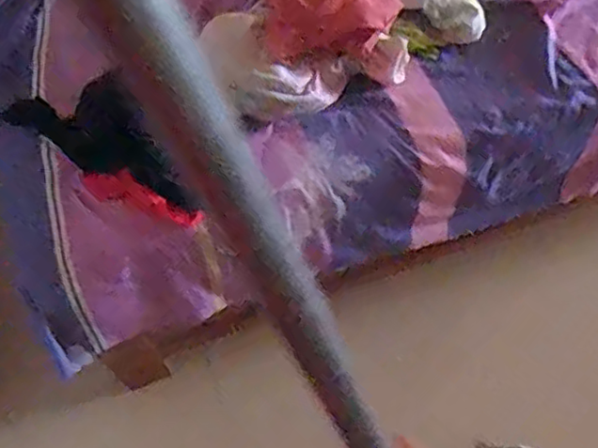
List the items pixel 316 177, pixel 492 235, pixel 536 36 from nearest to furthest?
pixel 316 177 < pixel 536 36 < pixel 492 235

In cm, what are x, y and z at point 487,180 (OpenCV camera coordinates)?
(31.1, -7.1, 107.3)

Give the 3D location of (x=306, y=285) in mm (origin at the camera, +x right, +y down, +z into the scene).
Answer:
(3, 24, 253)

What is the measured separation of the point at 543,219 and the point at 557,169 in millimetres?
163

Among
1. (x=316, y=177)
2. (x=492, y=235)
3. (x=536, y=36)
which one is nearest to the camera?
(x=316, y=177)

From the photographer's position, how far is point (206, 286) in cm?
109.5

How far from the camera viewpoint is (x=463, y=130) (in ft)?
3.322

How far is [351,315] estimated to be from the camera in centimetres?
124.5

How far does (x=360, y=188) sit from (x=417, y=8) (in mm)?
296

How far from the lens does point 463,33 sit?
42.82 inches

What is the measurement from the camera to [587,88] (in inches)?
40.14

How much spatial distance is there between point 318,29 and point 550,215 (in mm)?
603

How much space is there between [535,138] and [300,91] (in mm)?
383

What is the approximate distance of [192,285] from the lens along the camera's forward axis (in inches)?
42.89

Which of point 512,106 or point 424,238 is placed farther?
point 424,238

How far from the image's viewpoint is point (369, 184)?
0.991 meters

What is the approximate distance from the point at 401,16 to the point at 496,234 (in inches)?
19.12

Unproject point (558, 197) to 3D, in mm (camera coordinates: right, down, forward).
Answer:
(486, -49, 1218)

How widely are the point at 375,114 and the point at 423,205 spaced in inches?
6.63

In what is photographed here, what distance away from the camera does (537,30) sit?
1.098m

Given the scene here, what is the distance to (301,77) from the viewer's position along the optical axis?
99.8 centimetres

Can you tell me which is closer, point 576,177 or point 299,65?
point 299,65

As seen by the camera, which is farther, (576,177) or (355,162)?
(576,177)
